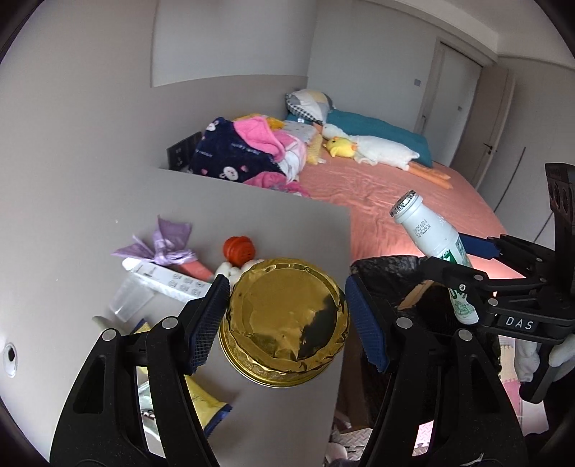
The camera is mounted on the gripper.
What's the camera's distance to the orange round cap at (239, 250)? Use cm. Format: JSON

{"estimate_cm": 28.6}

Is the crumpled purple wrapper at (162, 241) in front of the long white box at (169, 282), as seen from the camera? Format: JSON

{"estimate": false}

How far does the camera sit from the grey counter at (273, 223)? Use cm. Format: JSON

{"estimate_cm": 39.2}

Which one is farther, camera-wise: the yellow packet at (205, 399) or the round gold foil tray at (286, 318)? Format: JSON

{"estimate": "yellow packet"}

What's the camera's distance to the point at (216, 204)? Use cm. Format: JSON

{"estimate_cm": 41.3}

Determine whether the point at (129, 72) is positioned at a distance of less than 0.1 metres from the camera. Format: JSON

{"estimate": false}

